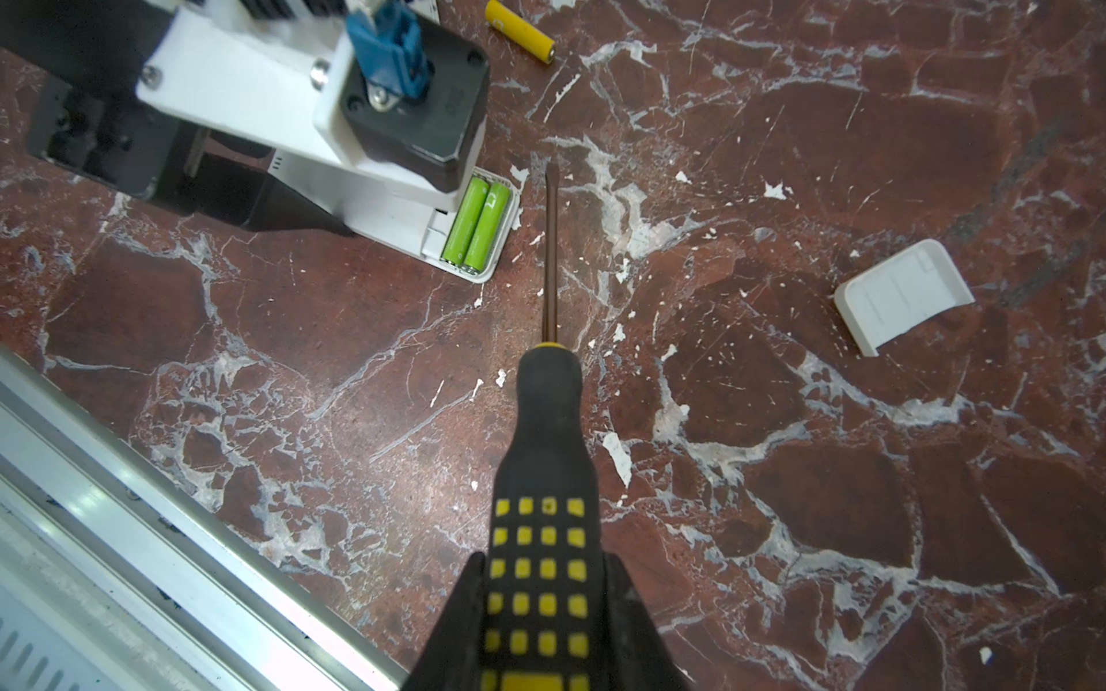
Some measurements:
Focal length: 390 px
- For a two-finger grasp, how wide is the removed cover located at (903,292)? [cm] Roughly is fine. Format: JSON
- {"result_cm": 4}
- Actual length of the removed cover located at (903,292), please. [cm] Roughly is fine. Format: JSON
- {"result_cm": 6}
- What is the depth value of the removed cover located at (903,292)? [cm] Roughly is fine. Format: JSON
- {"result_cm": 20}
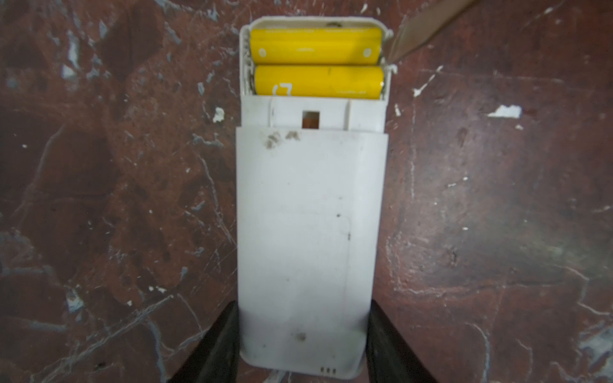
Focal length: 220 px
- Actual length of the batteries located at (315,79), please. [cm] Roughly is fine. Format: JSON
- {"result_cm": 4}
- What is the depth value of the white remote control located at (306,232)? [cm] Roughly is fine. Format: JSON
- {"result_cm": 8}
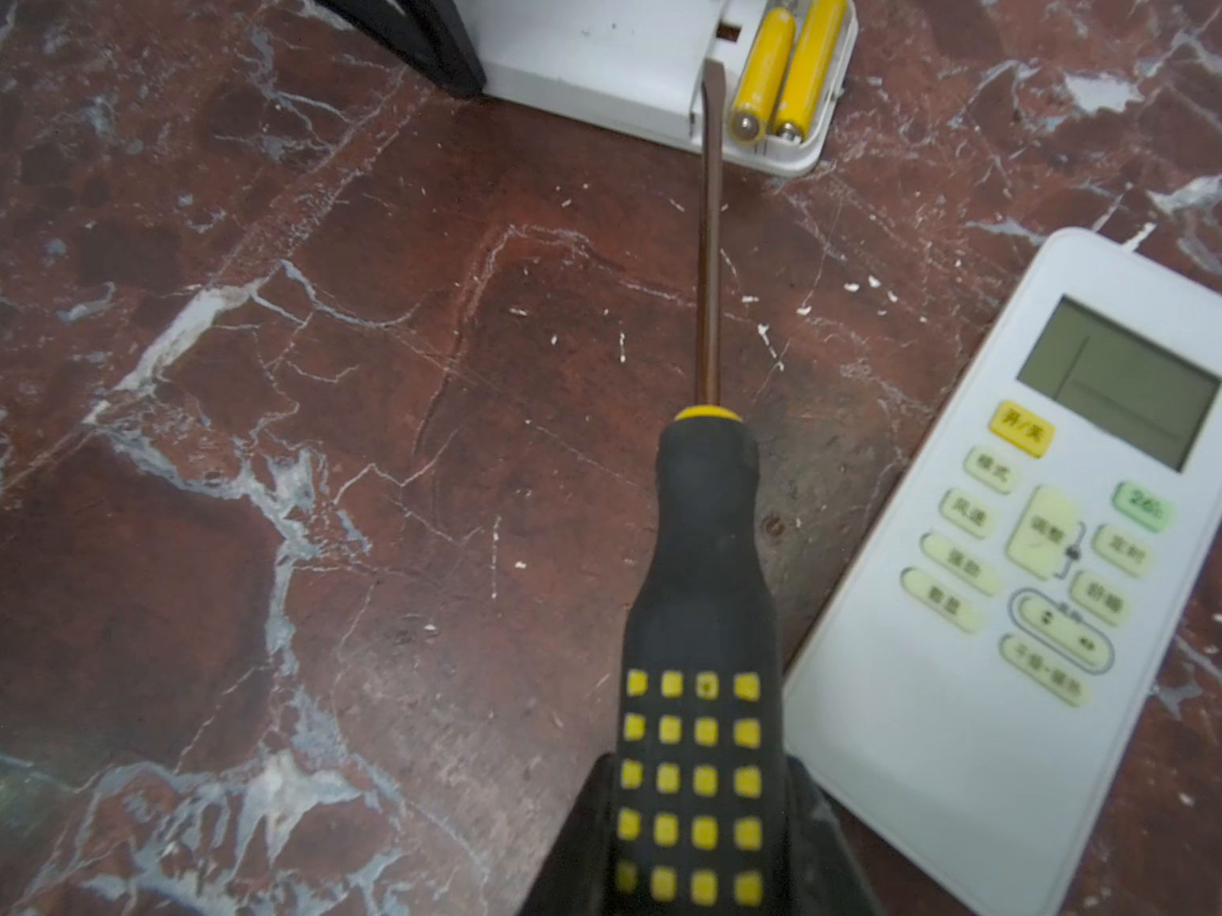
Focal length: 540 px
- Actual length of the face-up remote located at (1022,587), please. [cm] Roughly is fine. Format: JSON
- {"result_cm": 13}
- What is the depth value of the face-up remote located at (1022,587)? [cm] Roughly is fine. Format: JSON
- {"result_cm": 10}
